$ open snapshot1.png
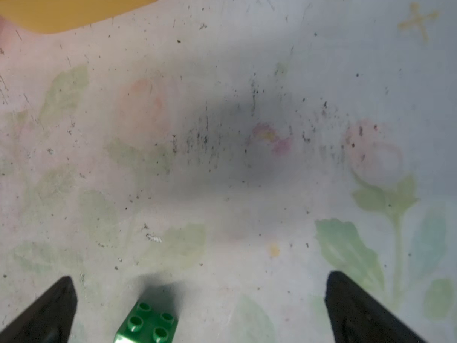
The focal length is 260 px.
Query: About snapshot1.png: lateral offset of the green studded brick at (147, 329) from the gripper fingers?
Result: 1.2 in left.
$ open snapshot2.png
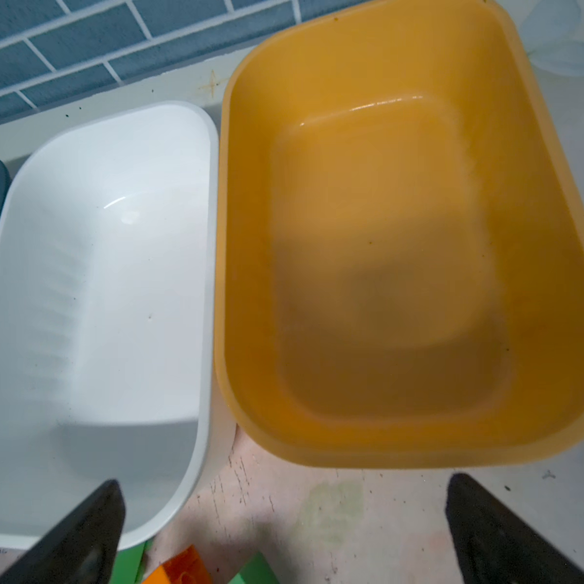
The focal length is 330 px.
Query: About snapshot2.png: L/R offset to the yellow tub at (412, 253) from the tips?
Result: 3.4 in right.
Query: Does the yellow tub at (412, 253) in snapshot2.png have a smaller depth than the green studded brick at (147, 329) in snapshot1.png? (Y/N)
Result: N.
